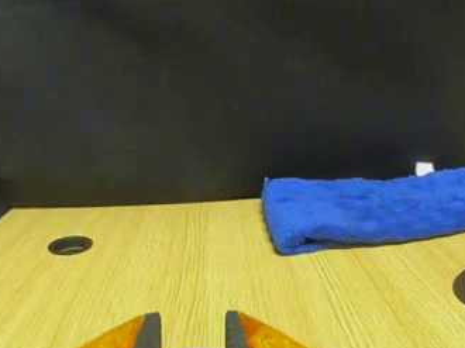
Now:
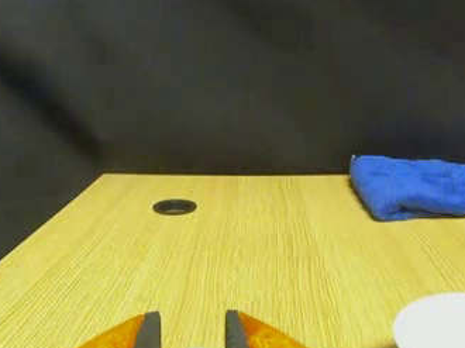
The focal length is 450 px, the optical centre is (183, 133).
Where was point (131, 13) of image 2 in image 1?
[18, 42]
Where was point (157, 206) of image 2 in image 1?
[52, 245]
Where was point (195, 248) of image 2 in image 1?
[76, 292]
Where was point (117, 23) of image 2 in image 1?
[5, 53]
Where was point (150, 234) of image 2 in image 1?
[36, 277]
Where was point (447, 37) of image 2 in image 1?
[359, 45]
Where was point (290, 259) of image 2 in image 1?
[174, 304]
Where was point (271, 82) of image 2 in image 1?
[166, 106]
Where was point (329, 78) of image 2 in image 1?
[228, 98]
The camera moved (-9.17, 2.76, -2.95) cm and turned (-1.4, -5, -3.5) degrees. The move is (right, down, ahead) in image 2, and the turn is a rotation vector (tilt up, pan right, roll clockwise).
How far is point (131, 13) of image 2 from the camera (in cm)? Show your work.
Match in image 1: (18, 42)
Lens distortion: too large to triangulate
Estimated depth ≈ 62.0 cm
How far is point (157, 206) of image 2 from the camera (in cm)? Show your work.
Match in image 1: (52, 245)
Lens distortion: too large to triangulate
Estimated depth ≈ 59.3 cm
